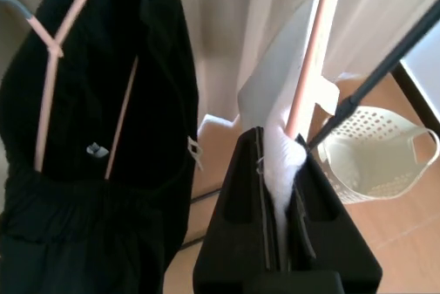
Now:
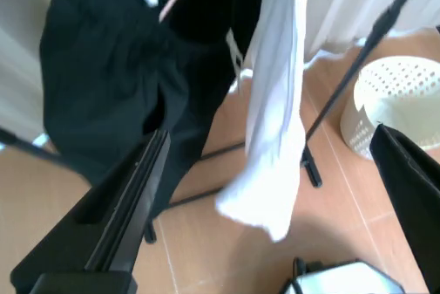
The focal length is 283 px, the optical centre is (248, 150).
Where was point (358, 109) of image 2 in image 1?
[323, 161]
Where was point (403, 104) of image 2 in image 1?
[364, 146]
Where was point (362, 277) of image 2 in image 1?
out of view
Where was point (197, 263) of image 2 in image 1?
out of view
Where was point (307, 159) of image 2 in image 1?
hidden
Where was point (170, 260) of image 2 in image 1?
out of view
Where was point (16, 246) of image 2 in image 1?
out of view
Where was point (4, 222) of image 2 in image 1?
out of view
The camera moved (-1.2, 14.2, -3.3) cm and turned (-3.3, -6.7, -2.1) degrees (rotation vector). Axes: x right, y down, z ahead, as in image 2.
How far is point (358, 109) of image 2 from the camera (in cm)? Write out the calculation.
Same point in image 1: (323, 161)
Lens distortion: small
Corrected for the turn = (323, 161) rotated by (3.3, 6.7, 2.1) degrees = (359, 148)
Shift in y = 148 - 109 = 39 px
Pixels from centre = 148 - 150 = -2 px
Depth = (focal length * move down - pixels from centre * move ahead) / shift = (283 * 14.2 - (-2) * (-3.3)) / 39 = (4018.6 - 6.6) / 39 = 4012 / 39 = 102.9 cm
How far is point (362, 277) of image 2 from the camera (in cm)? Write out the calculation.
Same point in image 1: out of view, so can't triangulate
Depth ≈ 93.3 cm
